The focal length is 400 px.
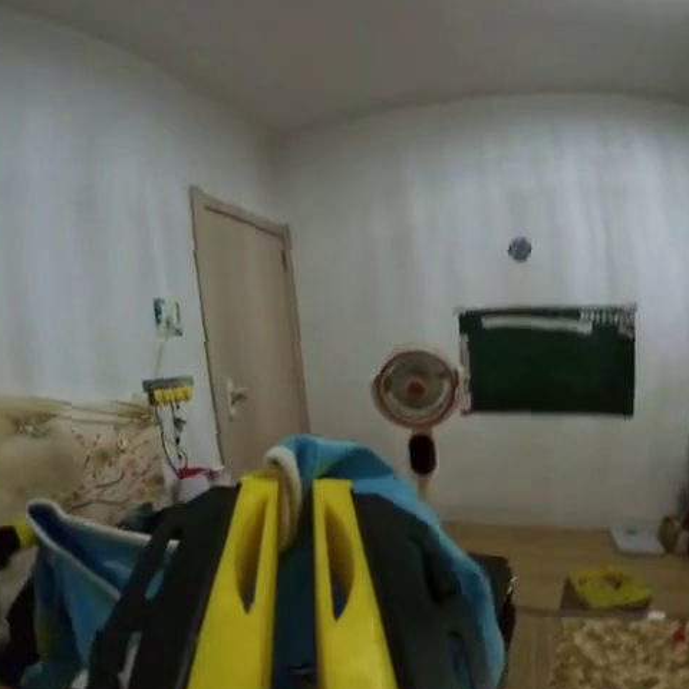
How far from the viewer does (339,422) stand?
3.64 metres

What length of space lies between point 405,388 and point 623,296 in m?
2.25

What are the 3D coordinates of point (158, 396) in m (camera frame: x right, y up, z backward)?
(-1.033, -0.244, -2.116)

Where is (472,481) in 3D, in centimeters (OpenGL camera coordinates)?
(114.8, -112.5, -331.8)

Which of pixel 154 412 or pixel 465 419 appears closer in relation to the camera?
pixel 154 412

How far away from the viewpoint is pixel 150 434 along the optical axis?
1.92m

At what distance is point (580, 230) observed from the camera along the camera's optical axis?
118.15 inches

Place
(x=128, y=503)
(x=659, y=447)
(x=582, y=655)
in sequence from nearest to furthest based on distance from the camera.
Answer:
1. (x=582, y=655)
2. (x=128, y=503)
3. (x=659, y=447)

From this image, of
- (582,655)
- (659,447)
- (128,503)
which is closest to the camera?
(582,655)

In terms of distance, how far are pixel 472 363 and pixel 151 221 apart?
2.56m

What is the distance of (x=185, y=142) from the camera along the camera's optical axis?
2664 millimetres

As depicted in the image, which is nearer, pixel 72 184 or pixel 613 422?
pixel 72 184

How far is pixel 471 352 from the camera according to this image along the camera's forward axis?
10.919 ft

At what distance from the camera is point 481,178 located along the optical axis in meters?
3.25

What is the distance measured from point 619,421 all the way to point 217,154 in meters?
3.71

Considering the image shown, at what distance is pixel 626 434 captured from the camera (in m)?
2.88

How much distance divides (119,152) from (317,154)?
197.0cm

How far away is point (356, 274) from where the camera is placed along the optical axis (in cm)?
358.8

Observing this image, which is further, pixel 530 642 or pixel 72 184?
pixel 72 184

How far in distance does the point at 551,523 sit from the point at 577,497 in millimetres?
326

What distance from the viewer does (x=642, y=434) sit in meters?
2.83

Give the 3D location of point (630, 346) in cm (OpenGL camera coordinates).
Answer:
(226.1, 16.3, -287.4)

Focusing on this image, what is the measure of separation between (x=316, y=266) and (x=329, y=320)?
504 mm
